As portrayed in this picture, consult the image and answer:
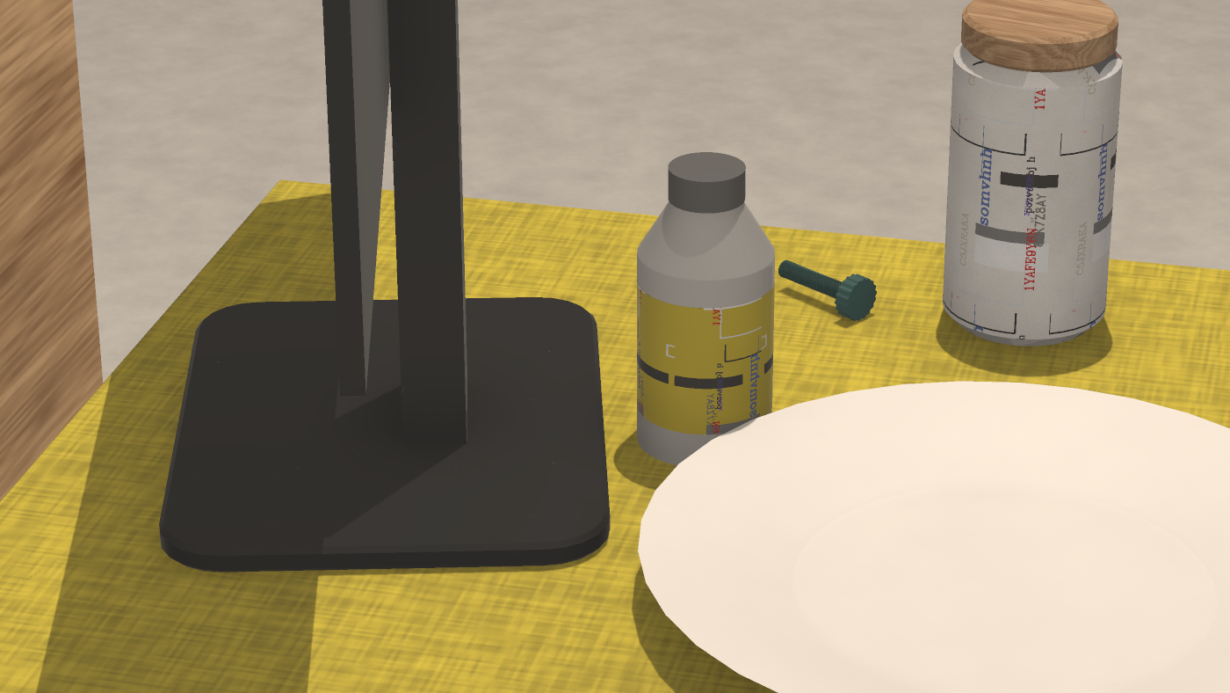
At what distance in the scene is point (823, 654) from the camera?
114.2cm

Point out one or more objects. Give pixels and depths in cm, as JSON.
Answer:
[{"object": "bottle", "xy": [703, 311], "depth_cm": 125.4}, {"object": "monitor", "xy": [424, 437], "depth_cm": 128.0}]

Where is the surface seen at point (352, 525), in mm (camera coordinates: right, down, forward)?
(-98, 67, 1222)

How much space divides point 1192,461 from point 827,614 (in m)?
0.176

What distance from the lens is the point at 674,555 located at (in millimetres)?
1185

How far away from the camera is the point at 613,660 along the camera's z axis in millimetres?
1154

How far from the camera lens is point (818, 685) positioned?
3.636ft

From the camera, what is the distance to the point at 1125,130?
148.28 inches

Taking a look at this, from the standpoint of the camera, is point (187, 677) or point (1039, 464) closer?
point (187, 677)

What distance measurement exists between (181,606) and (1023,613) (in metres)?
0.306

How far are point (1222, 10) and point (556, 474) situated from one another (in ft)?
9.901

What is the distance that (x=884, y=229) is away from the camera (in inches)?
138.36

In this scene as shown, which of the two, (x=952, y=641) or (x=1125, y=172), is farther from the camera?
(x=1125, y=172)

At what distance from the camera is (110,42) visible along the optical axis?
4.038 meters

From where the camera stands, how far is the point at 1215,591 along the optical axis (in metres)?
1.187

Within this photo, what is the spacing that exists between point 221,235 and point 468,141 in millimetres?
368

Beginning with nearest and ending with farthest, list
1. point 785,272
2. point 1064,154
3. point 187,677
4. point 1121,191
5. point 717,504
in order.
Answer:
point 187,677 < point 717,504 < point 1064,154 < point 785,272 < point 1121,191

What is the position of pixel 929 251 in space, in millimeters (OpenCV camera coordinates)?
(142, -43, 1471)
